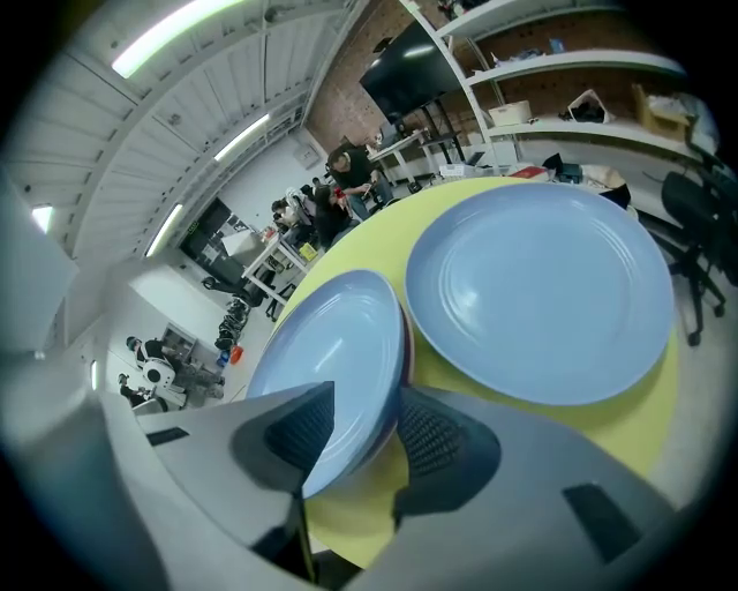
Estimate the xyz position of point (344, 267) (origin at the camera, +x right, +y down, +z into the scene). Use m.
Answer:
(-0.043, -0.065, 0.350)

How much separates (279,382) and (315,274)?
0.283m

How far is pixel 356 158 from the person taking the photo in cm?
156.2

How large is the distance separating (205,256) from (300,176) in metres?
3.501

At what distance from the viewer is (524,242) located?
0.482ft

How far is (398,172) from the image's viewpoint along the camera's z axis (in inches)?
109.94

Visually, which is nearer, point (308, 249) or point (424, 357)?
point (424, 357)

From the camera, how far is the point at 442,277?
0.595 ft

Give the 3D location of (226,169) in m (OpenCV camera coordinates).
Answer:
(-3.294, -3.087, 2.900)

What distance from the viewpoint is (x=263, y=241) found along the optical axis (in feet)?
5.782

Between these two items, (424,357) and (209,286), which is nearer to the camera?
(424,357)

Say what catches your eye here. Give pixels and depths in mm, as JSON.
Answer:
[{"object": "larger plate", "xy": [329, 346], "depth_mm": 175}]

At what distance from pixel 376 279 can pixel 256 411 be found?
164mm

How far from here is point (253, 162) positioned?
339.7cm

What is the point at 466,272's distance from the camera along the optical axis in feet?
0.563

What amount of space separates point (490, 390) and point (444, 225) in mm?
188

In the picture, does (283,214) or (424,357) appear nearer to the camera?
(424,357)

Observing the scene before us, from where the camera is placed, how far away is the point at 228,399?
5.965ft
